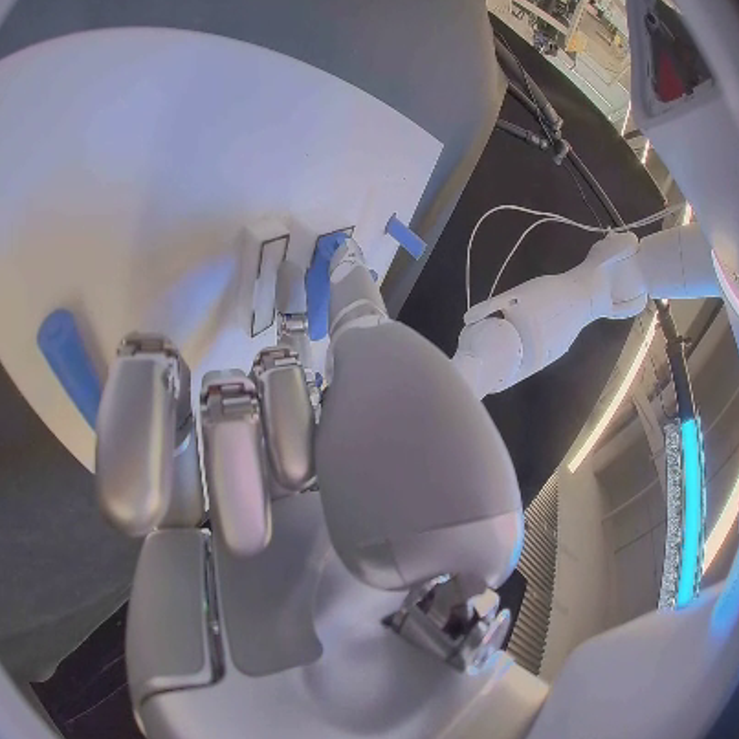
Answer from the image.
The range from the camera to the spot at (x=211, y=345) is 5 inches.
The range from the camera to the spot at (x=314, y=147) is 4 inches.
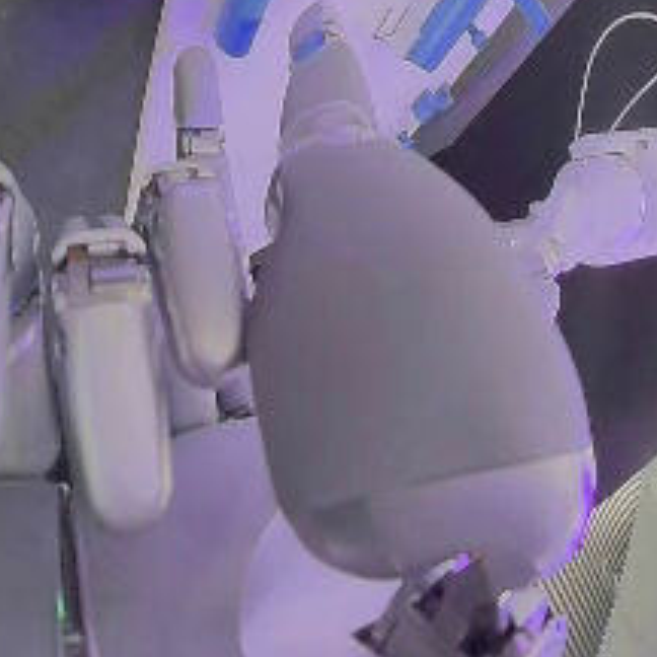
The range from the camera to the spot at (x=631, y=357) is 37 inches.
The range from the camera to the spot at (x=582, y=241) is 14 inches.
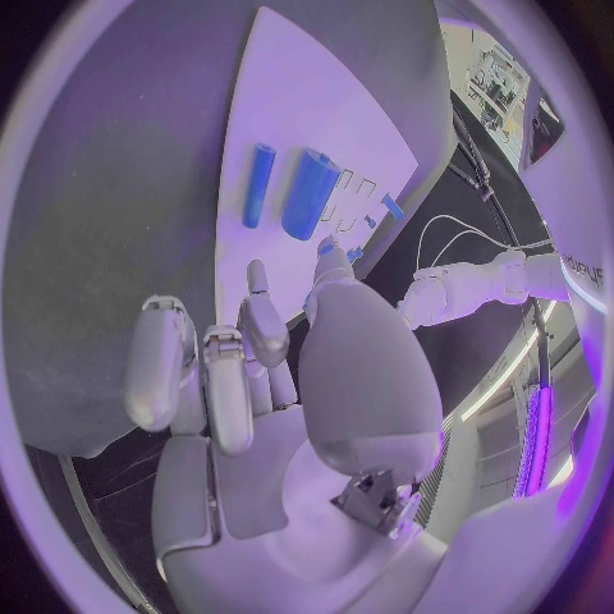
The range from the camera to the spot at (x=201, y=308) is 7 inches.
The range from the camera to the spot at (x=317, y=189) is 5 inches.
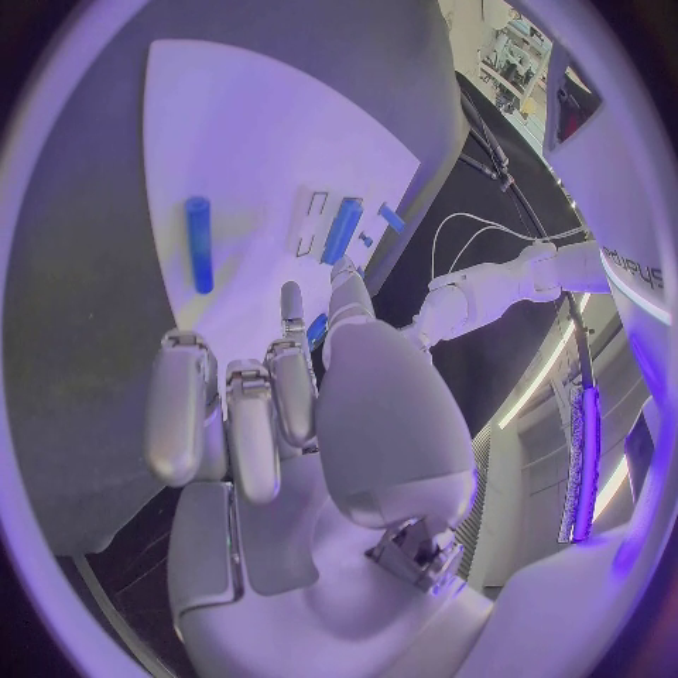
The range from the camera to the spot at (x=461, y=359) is 35 inches.
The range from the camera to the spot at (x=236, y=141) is 3 inches.
